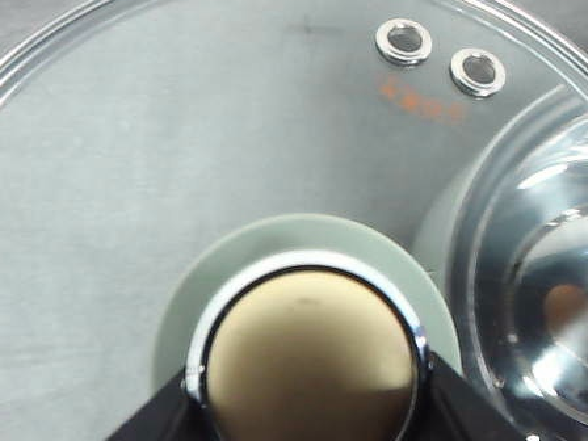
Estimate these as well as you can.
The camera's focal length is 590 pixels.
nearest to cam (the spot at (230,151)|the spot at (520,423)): the spot at (520,423)
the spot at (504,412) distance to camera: 35.1 cm
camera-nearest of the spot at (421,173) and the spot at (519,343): the spot at (519,343)
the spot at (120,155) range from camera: 45.4 cm
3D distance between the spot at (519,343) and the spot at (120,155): 31.1 cm
